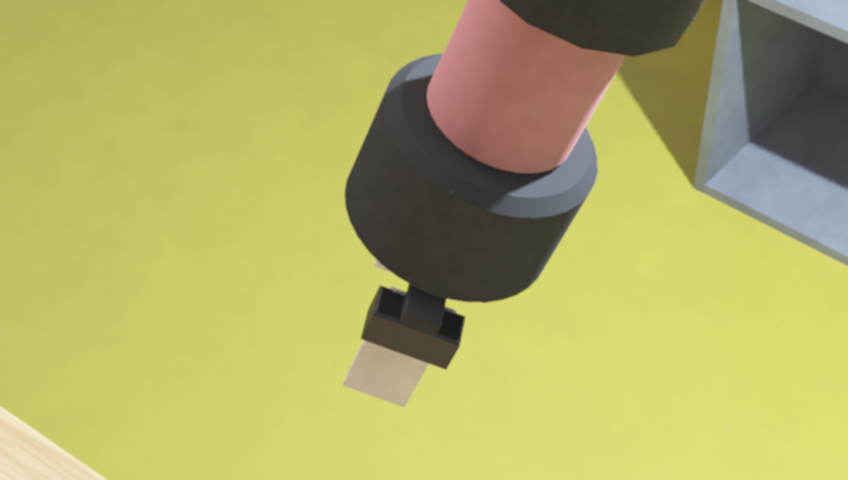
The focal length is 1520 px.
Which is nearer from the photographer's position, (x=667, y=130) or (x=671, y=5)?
(x=671, y=5)

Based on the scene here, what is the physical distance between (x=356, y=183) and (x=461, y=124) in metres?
0.050

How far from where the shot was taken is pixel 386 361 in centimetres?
51.5

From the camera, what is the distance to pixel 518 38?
1.402ft

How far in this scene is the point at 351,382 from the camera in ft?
1.723

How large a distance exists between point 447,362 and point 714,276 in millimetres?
1155

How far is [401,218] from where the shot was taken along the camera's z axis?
47.0 cm

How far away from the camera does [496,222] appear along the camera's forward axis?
0.459 meters

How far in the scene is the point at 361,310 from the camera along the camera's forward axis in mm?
1579

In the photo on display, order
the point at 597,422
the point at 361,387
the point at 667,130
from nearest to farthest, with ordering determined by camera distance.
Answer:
1. the point at 361,387
2. the point at 597,422
3. the point at 667,130

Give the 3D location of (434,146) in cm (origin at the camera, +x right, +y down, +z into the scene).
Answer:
(0.3, -2.8, 46.0)

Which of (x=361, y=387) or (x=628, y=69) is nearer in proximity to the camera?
(x=361, y=387)

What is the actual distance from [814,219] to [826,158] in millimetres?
105

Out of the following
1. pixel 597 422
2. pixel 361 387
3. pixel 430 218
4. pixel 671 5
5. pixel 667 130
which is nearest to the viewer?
pixel 671 5

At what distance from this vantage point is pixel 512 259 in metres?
0.474

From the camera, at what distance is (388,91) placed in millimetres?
476

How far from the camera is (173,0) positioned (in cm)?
197.4

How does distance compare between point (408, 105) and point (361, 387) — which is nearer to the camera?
point (408, 105)

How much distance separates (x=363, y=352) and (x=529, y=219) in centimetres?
8.7

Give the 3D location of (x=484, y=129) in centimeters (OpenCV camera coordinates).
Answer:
(1.8, -3.3, 45.0)

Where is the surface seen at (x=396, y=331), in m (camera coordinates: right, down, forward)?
(-0.009, 0.029, 0.488)

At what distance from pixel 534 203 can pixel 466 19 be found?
0.059 meters

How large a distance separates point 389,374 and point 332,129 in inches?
50.50
